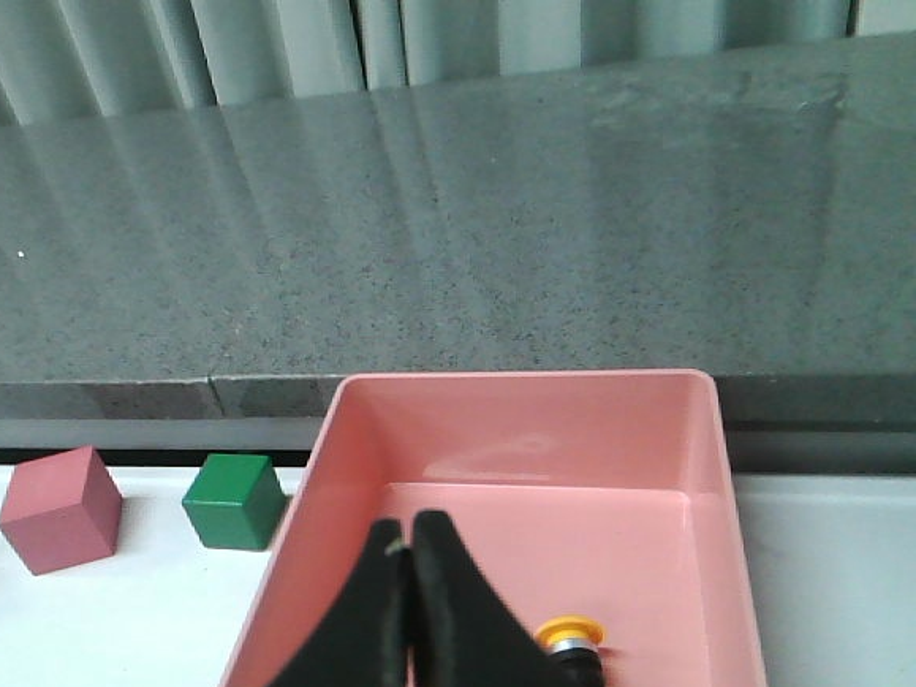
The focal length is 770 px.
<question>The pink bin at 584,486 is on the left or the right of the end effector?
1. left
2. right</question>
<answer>2</answer>
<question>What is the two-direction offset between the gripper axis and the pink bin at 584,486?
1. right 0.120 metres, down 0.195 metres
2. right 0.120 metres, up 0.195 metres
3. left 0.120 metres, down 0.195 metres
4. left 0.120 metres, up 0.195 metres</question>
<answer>1</answer>
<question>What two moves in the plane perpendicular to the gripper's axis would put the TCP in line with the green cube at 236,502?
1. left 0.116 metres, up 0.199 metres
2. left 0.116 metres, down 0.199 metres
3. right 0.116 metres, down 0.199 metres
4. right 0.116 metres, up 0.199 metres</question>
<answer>2</answer>
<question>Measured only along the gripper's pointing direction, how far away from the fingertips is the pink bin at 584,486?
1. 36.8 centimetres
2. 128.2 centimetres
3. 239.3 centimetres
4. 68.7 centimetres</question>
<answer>1</answer>
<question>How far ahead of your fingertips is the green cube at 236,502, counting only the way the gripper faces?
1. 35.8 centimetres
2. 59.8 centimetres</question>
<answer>1</answer>
